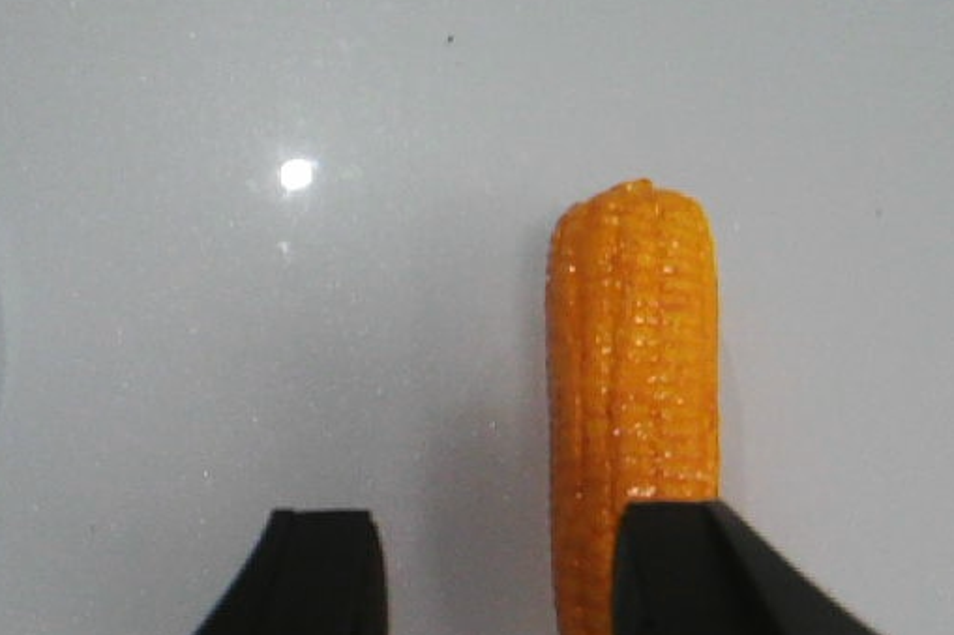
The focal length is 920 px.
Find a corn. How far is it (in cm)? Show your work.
Pixel: (632, 289)
Edge pixels: (552, 473), (716, 471)
Apparent size = sqrt((716 - 552)^2 + (473 - 471)^2) = 164 px
True size ≈ 3.8 cm
Distance = focal length * true size / apparent size = 920 * 3.8 / 164 = 21.3 cm
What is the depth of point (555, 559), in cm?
21.6
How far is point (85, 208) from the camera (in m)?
0.281
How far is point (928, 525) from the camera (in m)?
0.246
